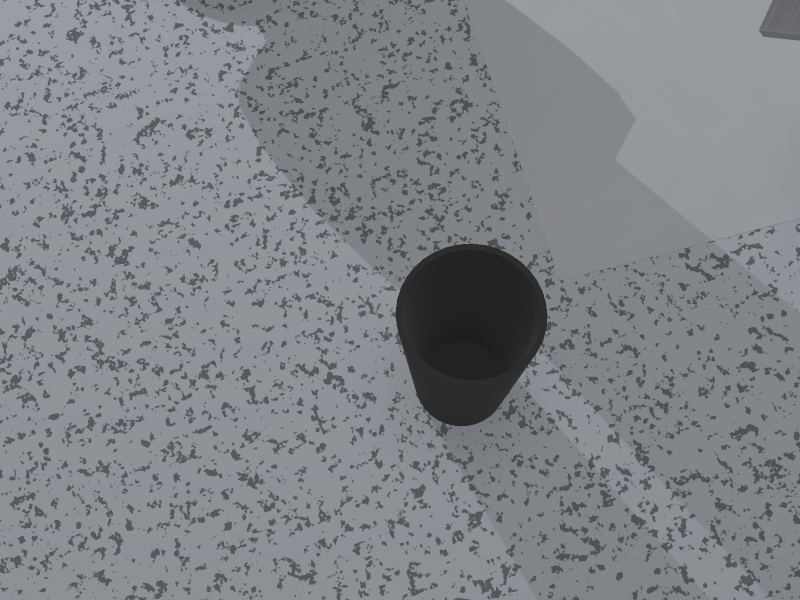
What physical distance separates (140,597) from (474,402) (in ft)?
0.647

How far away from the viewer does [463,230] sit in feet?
2.469

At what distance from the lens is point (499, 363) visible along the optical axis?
2.353 feet

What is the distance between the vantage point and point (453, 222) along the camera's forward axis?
754mm

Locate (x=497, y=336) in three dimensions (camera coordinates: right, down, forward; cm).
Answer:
(5.0, 1.9, 70.0)

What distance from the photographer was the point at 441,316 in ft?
2.267

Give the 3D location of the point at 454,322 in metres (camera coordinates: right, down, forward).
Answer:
(0.028, 0.012, 0.703)

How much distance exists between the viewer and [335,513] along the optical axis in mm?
698

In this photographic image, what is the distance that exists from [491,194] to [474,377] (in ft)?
0.357

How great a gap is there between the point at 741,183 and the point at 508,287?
189 millimetres

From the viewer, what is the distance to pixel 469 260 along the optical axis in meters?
0.641

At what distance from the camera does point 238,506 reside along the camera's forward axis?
69.9cm

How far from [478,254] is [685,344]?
0.516 feet

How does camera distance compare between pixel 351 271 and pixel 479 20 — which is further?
pixel 479 20

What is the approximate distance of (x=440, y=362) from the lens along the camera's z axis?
722 mm

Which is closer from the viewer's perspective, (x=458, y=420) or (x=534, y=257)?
(x=458, y=420)

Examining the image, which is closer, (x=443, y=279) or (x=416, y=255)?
(x=443, y=279)
